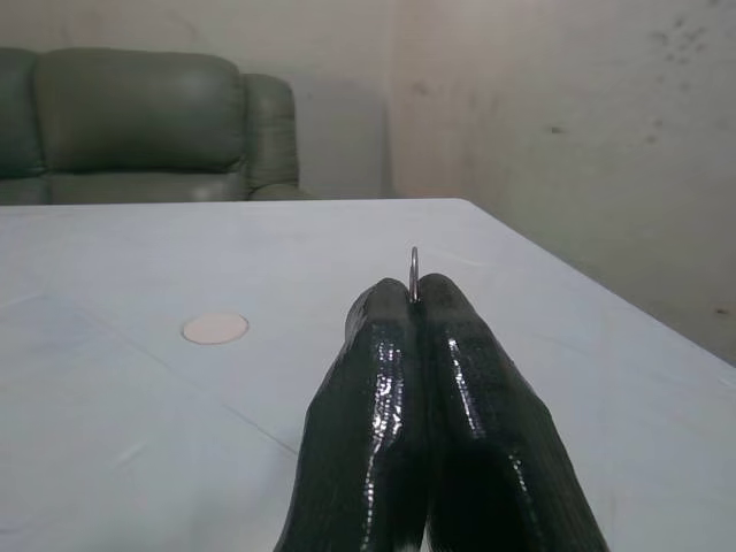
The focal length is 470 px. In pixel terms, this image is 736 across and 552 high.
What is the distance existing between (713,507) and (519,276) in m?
0.289

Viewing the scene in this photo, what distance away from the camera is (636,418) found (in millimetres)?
288

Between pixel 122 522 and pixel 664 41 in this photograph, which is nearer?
pixel 122 522

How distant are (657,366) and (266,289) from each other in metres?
0.327

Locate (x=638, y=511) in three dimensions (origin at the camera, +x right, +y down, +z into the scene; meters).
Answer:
(0.129, 0.114, 0.221)

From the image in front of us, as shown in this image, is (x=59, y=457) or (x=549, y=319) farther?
(x=549, y=319)

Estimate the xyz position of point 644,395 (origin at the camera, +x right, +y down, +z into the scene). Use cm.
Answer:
(18.6, 8.4, 31.1)

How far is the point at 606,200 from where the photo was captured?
783mm

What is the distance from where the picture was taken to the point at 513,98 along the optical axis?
0.959 m

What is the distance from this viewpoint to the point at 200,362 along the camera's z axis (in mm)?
323

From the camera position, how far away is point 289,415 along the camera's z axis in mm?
278

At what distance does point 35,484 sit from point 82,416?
47 millimetres

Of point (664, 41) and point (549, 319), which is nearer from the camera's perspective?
point (549, 319)

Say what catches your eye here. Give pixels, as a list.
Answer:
- thin metal hook (414, 273)

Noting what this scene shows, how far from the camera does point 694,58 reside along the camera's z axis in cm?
62.1

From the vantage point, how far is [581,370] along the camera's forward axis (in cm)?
33.4

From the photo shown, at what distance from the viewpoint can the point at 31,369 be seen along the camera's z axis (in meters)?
0.305

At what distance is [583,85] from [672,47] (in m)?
0.158
